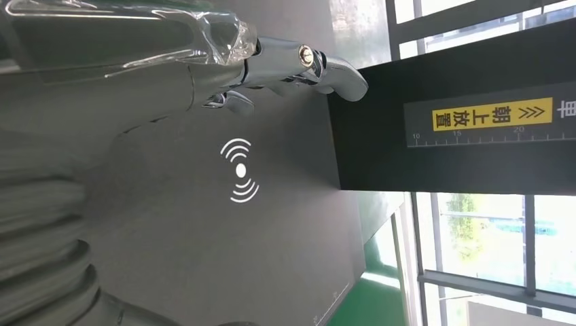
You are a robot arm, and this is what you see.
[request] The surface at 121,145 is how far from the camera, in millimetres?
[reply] 160 mm
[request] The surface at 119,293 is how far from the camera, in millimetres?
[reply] 157 mm
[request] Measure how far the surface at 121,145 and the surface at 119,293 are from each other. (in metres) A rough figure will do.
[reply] 0.08 m
